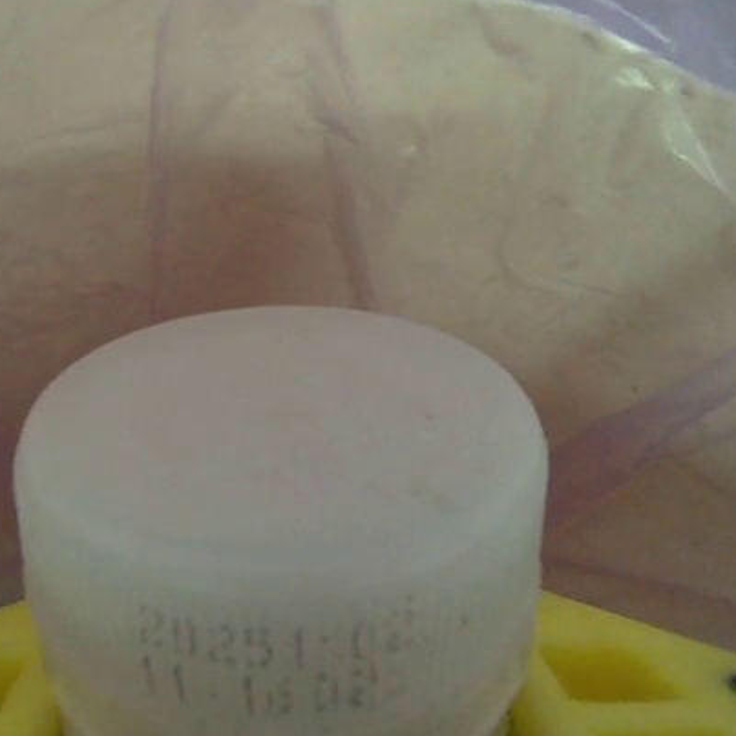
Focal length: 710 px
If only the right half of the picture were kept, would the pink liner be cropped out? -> yes
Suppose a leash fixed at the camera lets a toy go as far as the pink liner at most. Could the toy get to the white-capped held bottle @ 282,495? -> yes
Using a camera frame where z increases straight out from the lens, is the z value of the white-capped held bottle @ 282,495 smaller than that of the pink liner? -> yes
